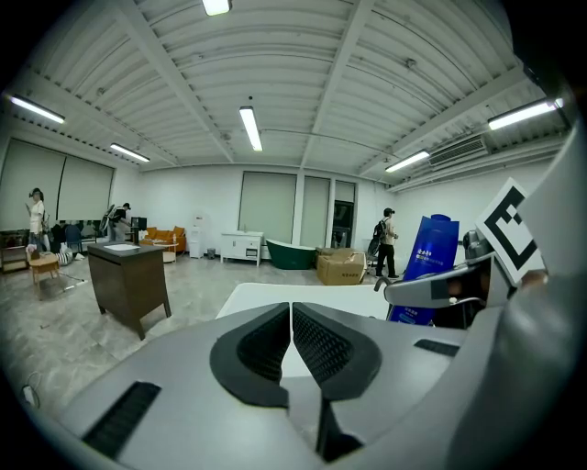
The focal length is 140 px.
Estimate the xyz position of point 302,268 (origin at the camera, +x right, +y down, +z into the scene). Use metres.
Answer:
(0.306, 0.745, 3.227)

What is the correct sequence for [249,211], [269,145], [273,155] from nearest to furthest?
[269,145], [273,155], [249,211]

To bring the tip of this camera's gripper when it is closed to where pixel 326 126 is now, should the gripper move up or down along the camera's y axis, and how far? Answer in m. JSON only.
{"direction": "up", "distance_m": 1.972}

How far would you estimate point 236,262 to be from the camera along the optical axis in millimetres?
3246

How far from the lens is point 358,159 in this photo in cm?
292.8

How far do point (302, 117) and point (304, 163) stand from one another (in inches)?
54.52

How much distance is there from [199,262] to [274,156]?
10.465 ft

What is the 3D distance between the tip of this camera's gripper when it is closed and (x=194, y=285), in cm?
231.5

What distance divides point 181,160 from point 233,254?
10.580 feet

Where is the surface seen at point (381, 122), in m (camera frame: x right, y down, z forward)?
(1.461, -1.830, 1.579)

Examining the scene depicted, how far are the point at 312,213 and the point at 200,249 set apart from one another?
3169mm

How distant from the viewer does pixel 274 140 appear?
8.381 ft

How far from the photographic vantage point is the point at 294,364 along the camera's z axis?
0.377m

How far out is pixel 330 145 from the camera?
8.345ft

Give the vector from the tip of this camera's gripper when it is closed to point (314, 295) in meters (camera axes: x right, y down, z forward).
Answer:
(0.183, 0.392, 0.897)

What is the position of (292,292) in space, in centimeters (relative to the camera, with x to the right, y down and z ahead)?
(2.1, 41.4, 99.4)

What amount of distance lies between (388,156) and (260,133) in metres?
2.567

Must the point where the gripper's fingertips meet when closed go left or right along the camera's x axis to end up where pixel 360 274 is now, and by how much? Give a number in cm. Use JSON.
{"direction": "right", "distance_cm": 133.8}

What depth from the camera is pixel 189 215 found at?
11.144 feet

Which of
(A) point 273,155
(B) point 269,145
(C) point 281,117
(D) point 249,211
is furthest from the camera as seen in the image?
(D) point 249,211

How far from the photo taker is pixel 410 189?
10.318 ft

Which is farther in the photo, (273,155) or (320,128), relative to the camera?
(273,155)

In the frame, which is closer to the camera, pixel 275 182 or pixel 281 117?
pixel 281 117

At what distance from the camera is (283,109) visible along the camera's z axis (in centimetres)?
166.4

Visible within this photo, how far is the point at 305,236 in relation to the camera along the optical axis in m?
3.805

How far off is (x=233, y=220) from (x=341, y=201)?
3102 millimetres
